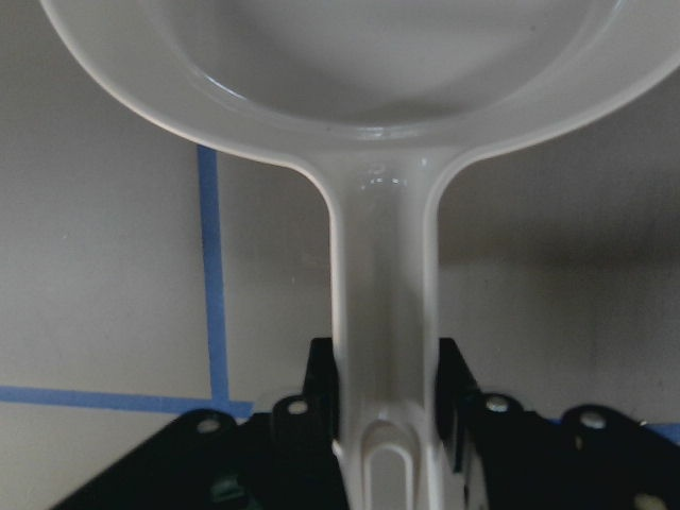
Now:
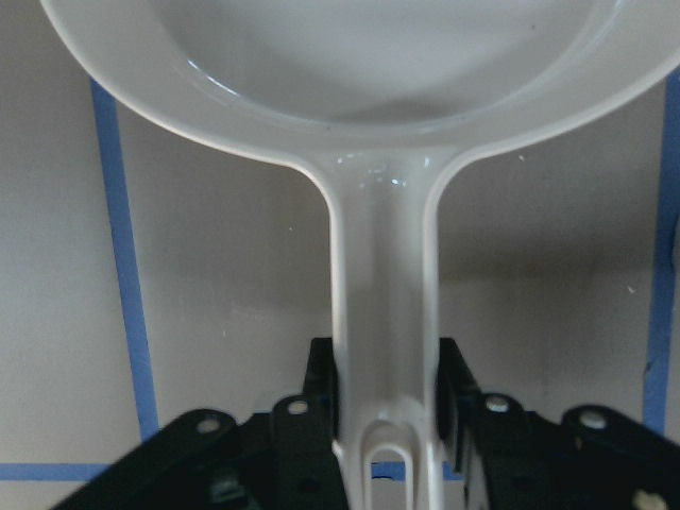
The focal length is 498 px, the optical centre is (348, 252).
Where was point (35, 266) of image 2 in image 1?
[132, 215]
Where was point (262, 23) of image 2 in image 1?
out of view
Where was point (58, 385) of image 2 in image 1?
[141, 325]
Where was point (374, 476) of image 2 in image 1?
hidden
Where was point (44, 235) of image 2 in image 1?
[142, 188]
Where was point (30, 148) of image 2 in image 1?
hidden
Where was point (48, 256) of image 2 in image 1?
[144, 208]
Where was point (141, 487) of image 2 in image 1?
on the gripper
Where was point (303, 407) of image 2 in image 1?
on the gripper
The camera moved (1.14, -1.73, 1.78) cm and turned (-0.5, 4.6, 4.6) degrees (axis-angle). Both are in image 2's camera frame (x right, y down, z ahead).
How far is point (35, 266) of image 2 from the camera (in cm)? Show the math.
Match in image 1: (132, 215)
Lens distortion: small
With the camera's turn undone = (132, 215) rotated by (0.5, -4.6, -4.6) degrees = (80, 229)
Shift in x = 80 - 35 = 45 px
Pixels from centre = 80 - 348 = -268 px
Depth = (focal length · move right - pixels from centre · move ahead) / shift = (498 · 1.14 - (-268) · 1.78) / 45 = (567.72 - (-477.04)) / 45 = 1044.76 / 45 = 23.2 cm
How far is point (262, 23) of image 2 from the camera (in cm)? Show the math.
Match in image 1: out of view, so can't triangulate
Depth by eye ≈ 18.1 cm
